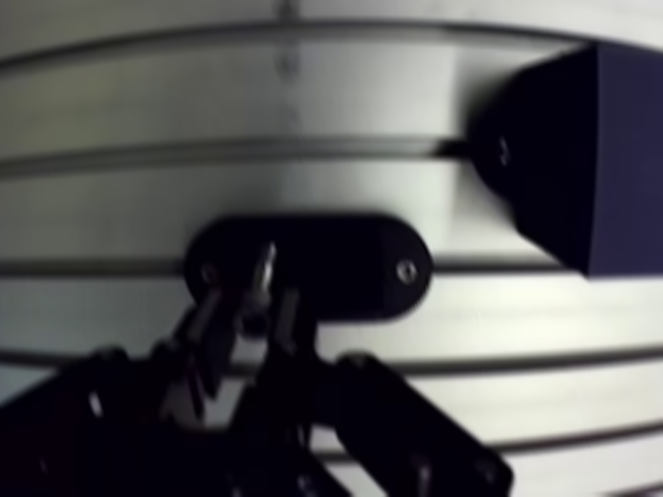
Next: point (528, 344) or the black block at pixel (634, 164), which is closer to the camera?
black block at pixel (634, 164)

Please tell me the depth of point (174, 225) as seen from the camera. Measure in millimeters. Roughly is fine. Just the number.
219

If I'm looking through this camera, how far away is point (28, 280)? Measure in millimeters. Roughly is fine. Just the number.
226

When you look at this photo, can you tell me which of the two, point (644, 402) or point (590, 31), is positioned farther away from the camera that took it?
point (644, 402)

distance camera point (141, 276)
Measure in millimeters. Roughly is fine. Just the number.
225

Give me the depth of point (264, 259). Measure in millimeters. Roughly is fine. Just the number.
198

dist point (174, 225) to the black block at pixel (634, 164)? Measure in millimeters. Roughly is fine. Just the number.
182

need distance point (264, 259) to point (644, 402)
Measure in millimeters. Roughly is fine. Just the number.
218

